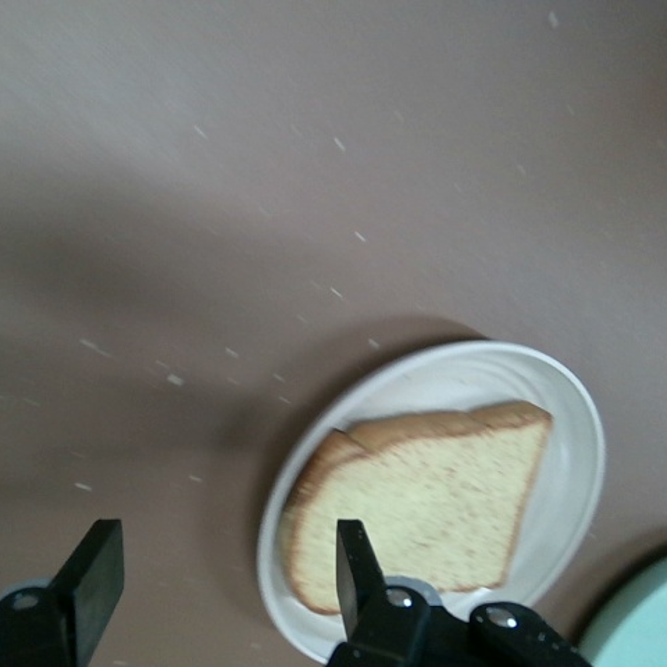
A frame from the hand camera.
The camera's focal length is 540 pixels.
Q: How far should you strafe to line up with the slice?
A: 3.9 inches to the right
